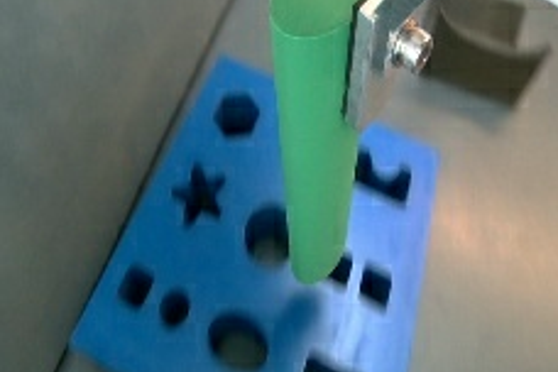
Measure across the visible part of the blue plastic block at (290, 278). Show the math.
Real size: about 22.7 cm
Edge pixels: (138, 210), (413, 334)
Size in pixels = sqrt((413 - 138)^2 + (334 - 210)^2) = 302 px
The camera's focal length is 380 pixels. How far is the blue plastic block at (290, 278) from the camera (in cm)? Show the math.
Depth = focal length * real size / size in pixels = 380 * 22.7 / 302 = 28.6 cm
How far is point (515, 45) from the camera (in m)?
0.491
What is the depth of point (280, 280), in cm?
29.6
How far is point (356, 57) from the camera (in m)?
0.123
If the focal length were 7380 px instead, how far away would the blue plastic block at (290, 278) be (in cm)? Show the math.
Depth = focal length * real size / size in pixels = 7380 * 22.7 / 302 = 554.7 cm
